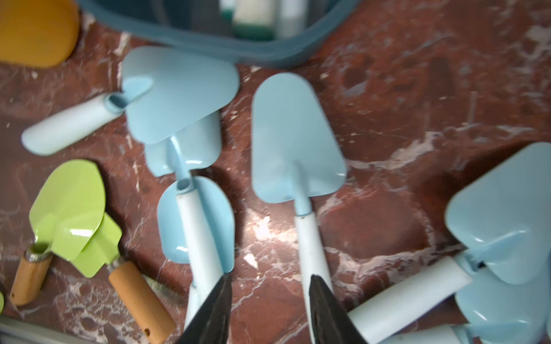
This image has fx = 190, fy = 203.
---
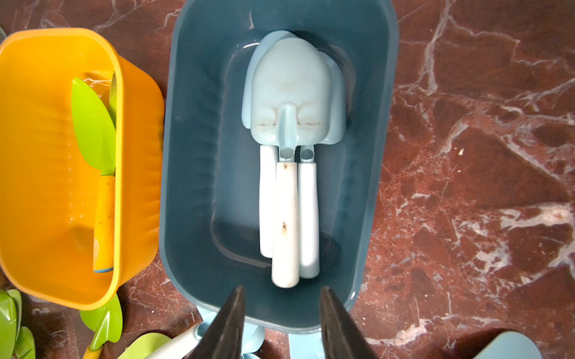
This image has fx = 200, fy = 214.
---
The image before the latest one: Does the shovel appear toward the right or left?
Left
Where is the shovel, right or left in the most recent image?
Left
